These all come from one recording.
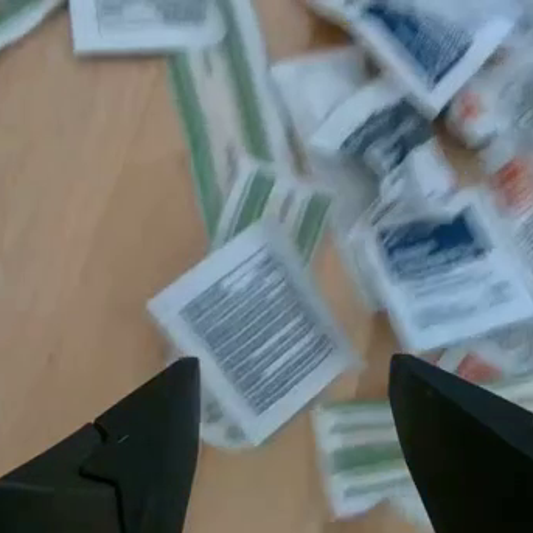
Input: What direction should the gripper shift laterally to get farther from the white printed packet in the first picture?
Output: right
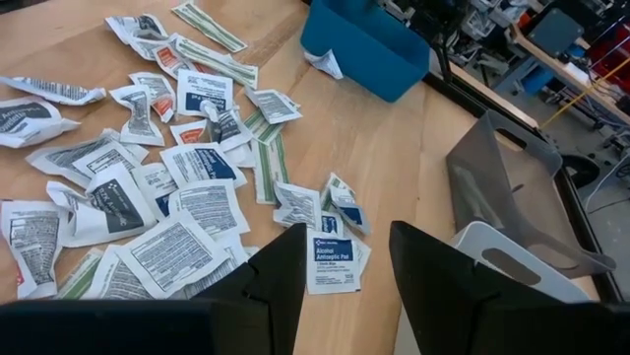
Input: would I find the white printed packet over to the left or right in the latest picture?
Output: left
